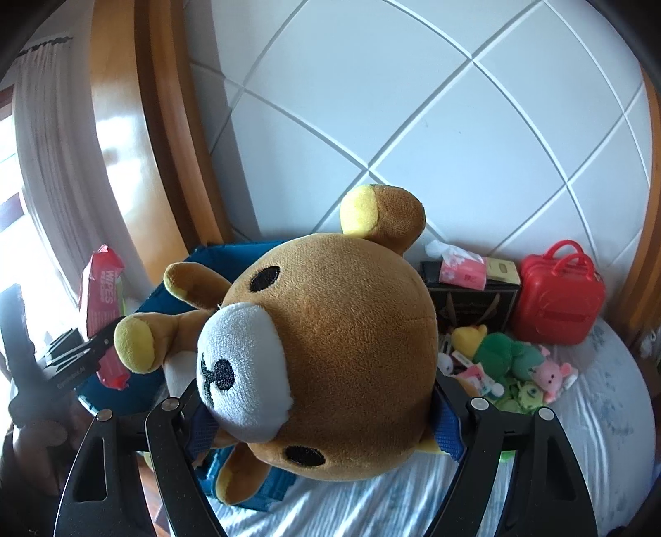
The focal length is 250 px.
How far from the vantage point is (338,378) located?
7.2 centimetres

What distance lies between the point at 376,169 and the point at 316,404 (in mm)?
628

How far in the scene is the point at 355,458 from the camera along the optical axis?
7.2 cm

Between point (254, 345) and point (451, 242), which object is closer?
point (254, 345)

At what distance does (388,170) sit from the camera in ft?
1.92

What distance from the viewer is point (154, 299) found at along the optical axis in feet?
1.71

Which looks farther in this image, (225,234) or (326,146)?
(225,234)

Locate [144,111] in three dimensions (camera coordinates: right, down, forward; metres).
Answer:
(-0.504, -0.476, 0.451)

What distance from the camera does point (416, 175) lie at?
0.57 metres

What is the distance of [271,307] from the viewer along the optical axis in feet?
0.27

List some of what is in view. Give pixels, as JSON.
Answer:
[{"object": "bed", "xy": [578, 434]}]

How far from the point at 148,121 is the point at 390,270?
0.79m

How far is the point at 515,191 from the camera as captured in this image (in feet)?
1.67

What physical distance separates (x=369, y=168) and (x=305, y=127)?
0.654 feet

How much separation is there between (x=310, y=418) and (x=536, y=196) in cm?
77.1

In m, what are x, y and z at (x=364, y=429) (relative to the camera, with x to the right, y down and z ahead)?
(0.012, 0.047, 0.072)

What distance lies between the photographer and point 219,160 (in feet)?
2.18
